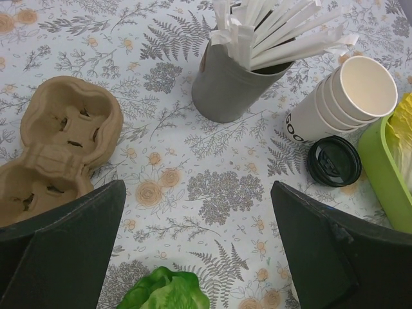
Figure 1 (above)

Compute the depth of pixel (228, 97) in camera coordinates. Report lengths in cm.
35.8 centimeters
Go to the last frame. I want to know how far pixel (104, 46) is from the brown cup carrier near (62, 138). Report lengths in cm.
18.6 centimeters
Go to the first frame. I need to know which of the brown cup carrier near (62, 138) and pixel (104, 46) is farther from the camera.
Pixel (104, 46)
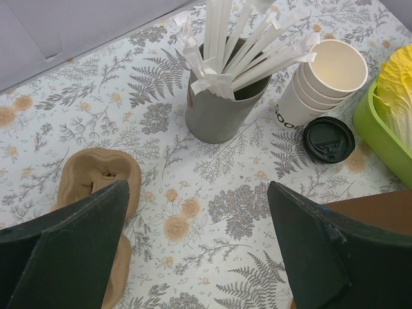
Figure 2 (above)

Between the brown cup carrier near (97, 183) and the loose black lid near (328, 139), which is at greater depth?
The loose black lid
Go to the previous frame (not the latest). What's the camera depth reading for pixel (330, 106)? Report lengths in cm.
34.3 centimeters
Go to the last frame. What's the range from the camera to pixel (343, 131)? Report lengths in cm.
47.4 centimeters
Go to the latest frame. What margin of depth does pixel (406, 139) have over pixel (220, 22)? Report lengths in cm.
11.9 centimeters
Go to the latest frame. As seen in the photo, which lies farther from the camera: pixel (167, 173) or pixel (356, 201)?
Pixel (167, 173)
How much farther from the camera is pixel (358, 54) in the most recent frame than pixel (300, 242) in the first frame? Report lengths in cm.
25.0 centimeters
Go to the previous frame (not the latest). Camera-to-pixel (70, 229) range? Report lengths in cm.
8.9 centimeters
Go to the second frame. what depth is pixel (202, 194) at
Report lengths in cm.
43.7 centimeters
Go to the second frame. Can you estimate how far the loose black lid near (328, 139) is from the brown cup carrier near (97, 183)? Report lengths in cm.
41.8 centimeters
